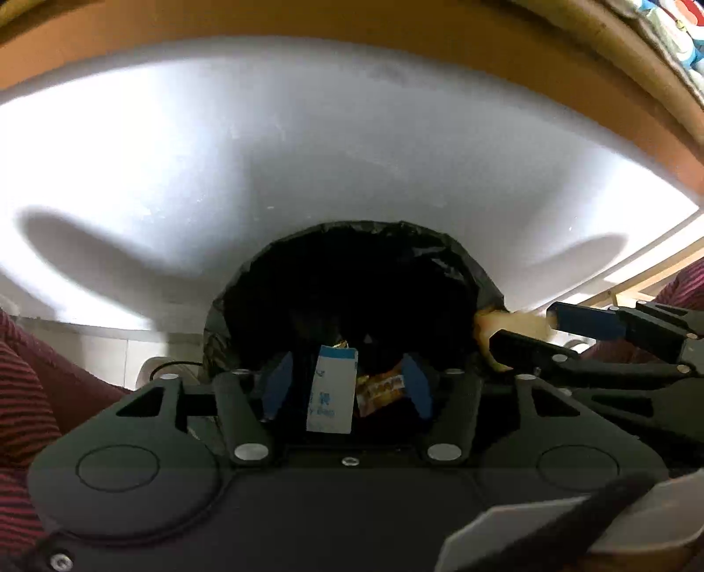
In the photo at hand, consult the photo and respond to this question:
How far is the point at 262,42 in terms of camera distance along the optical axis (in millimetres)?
126

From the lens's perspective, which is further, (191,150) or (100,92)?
(191,150)

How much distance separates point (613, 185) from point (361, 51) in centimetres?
26.7

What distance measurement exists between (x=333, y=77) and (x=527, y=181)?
18.0 cm

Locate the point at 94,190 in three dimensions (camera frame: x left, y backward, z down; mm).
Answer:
(207, -200, -70)

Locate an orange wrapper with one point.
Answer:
[379,388]

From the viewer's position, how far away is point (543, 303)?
53.8cm

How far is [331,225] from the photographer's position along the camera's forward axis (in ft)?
0.888

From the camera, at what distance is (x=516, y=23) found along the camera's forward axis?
9.3cm

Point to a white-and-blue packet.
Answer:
[333, 391]

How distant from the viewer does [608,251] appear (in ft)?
1.188

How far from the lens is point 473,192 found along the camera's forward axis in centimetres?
25.0

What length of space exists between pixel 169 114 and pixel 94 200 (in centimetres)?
12.6

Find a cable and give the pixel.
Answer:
(176, 362)

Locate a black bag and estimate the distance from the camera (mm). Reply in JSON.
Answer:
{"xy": [352, 272], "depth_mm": 312}

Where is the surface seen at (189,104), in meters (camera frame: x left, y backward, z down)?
(0.092, -0.154, -0.099)

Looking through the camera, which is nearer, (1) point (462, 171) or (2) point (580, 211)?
(1) point (462, 171)

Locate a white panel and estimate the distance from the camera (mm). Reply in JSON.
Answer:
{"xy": [309, 155], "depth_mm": 206}

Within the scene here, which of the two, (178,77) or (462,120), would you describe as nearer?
(178,77)

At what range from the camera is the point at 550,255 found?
36.3cm

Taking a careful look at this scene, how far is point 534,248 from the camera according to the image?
0.345m

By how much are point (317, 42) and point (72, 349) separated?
2.423 feet
